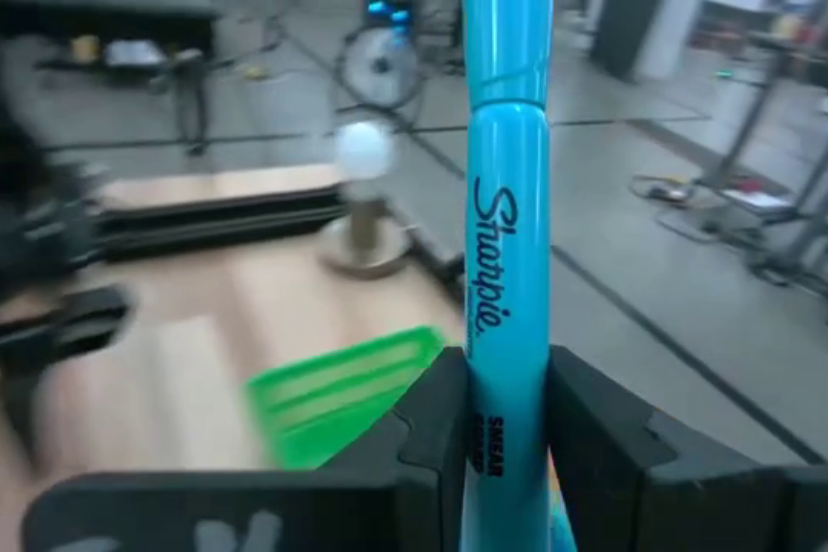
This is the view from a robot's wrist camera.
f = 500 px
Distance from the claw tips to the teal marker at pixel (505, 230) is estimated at 34 millimeters.
